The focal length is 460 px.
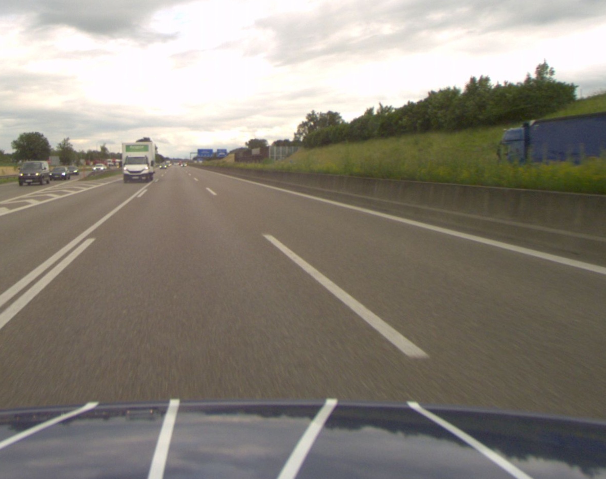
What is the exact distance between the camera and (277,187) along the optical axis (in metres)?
27.5

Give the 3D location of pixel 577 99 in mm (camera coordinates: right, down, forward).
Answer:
(29587, -16447, 61335)

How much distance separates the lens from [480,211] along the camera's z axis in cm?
1074

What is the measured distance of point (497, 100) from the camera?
226ft

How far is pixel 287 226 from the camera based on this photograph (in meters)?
12.2

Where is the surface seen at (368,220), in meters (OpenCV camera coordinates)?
(1.54, -0.56, 13.44)

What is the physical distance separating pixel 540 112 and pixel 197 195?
52195mm

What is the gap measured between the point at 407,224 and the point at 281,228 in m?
3.19

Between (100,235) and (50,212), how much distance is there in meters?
6.06

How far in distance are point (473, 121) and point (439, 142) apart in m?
5.07

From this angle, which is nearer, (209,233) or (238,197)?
(209,233)

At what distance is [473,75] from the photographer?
7194 cm

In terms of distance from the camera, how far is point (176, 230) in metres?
11.0

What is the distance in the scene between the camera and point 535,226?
9352 mm

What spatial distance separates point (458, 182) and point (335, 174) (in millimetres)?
8495

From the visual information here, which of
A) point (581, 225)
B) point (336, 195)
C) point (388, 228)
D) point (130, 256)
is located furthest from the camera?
point (336, 195)

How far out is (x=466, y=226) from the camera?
11.0 meters

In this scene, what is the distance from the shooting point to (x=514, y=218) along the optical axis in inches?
387

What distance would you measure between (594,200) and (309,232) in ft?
16.1

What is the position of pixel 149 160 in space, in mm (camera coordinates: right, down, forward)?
(-12736, -6288, 36270)

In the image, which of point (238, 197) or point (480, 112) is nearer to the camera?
point (238, 197)

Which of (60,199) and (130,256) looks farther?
(60,199)

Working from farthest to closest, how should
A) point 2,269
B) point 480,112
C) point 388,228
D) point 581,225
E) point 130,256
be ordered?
point 480,112
point 388,228
point 581,225
point 130,256
point 2,269
